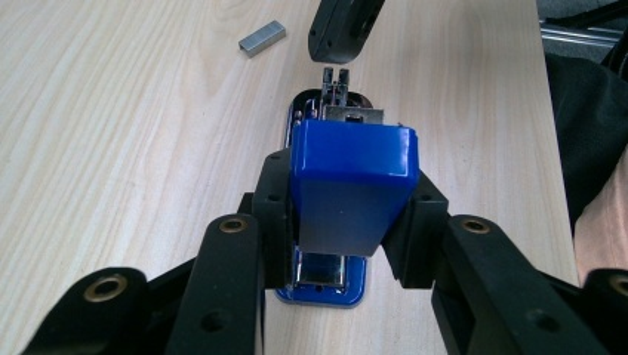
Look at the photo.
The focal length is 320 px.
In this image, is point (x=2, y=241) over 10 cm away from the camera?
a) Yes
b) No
a
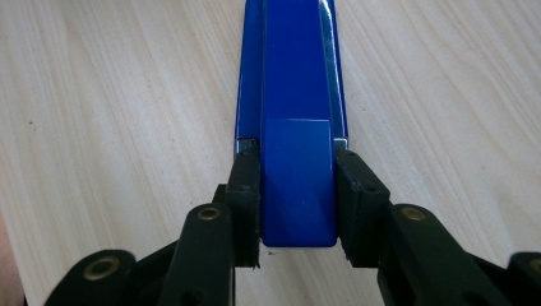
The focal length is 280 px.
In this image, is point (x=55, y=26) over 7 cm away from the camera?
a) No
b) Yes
b
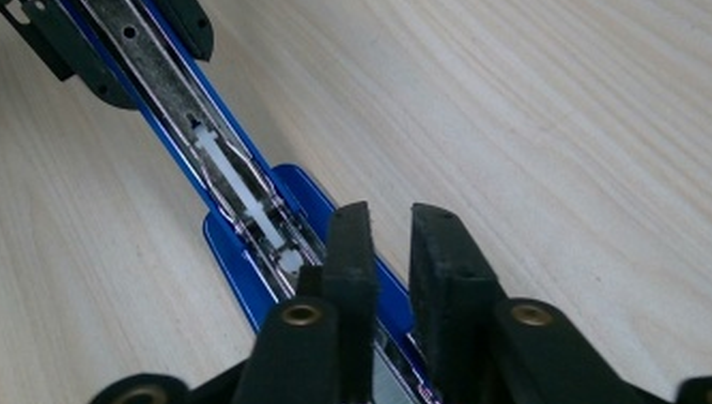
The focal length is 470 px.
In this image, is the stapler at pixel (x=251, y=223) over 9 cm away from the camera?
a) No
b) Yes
b
